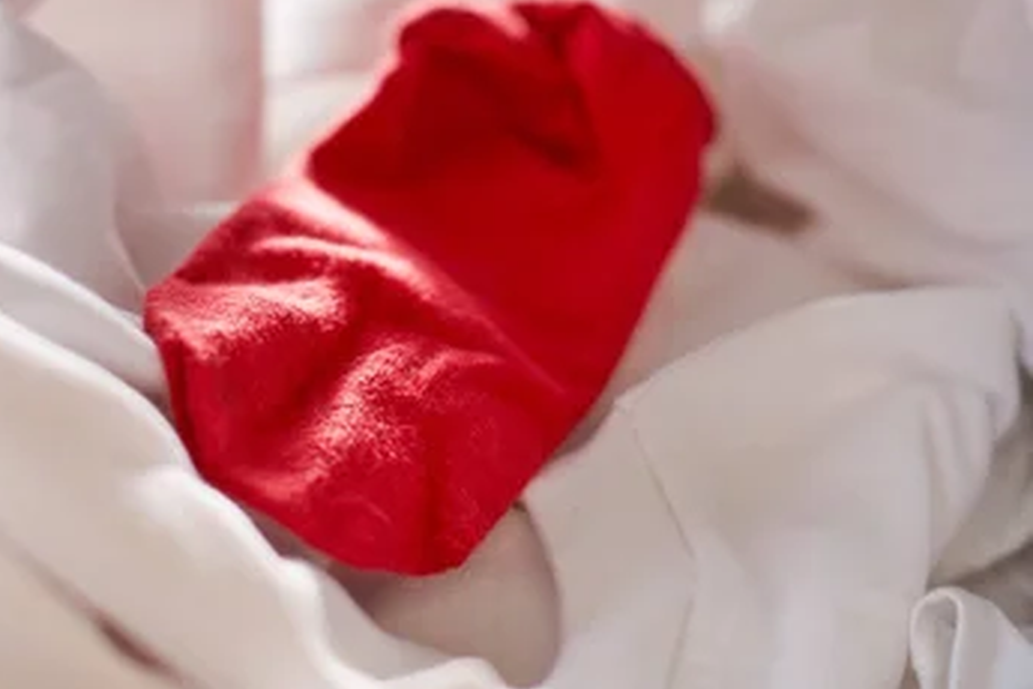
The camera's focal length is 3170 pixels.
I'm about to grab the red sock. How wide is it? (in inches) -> 3.3
